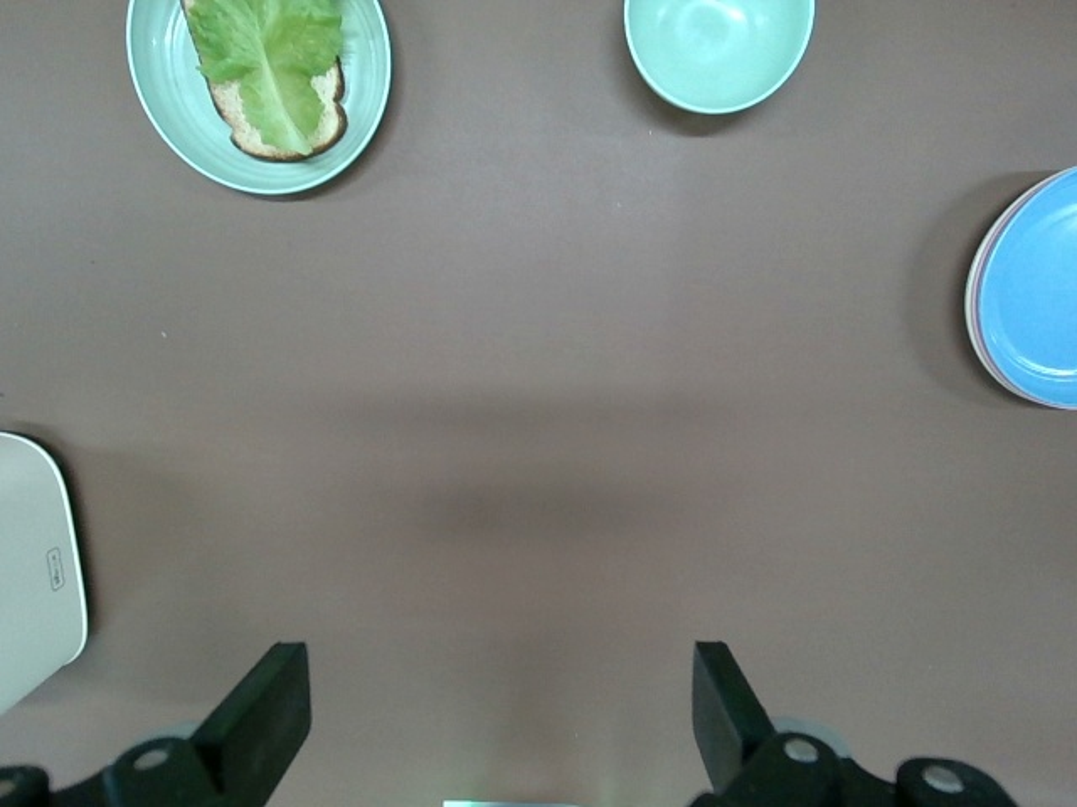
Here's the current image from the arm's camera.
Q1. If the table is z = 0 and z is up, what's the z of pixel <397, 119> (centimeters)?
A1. 0 cm

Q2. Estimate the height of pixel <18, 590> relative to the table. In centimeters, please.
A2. 9 cm

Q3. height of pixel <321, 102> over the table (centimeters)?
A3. 2 cm

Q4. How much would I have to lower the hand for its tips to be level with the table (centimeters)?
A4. 41 cm

